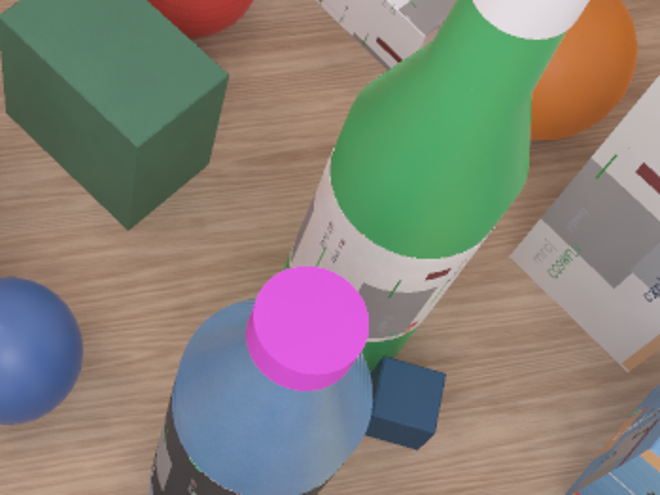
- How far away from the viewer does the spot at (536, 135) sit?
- 0.525 m
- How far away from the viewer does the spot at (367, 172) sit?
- 0.361 m
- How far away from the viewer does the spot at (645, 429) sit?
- 0.443 m
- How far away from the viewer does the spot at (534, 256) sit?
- 0.511 m
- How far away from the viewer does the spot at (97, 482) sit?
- 0.441 m
